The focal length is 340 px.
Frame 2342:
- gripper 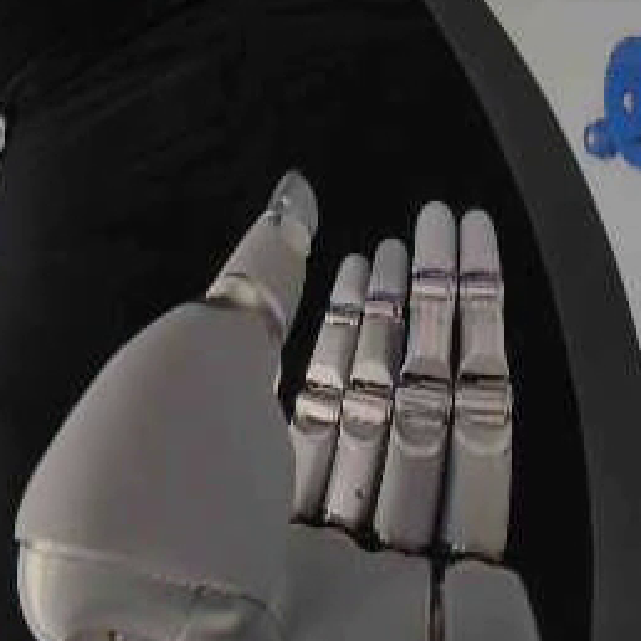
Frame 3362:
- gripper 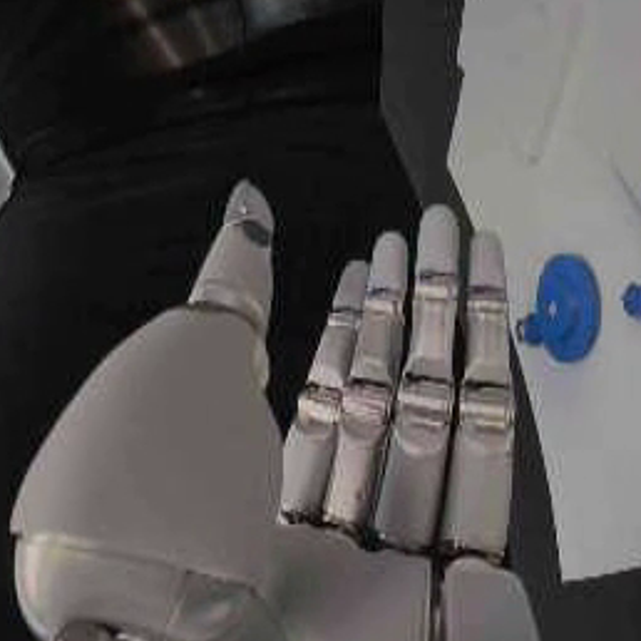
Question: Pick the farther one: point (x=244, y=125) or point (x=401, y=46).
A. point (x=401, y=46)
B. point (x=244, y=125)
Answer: B. point (x=244, y=125)

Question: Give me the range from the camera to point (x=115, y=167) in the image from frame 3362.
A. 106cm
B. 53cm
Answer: A. 106cm

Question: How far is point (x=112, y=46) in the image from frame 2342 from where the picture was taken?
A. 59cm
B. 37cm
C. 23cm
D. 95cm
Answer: D. 95cm

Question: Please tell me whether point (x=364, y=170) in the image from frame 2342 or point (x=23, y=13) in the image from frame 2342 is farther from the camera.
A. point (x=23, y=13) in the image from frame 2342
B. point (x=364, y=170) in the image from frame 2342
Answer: A. point (x=23, y=13) in the image from frame 2342

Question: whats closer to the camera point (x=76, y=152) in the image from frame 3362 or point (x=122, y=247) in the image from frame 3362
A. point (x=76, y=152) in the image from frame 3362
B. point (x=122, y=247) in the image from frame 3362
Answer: B. point (x=122, y=247) in the image from frame 3362

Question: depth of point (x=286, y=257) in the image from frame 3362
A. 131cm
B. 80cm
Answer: B. 80cm

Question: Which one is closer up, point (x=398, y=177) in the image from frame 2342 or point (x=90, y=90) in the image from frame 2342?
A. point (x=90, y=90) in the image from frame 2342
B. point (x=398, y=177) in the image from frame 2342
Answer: B. point (x=398, y=177) in the image from frame 2342

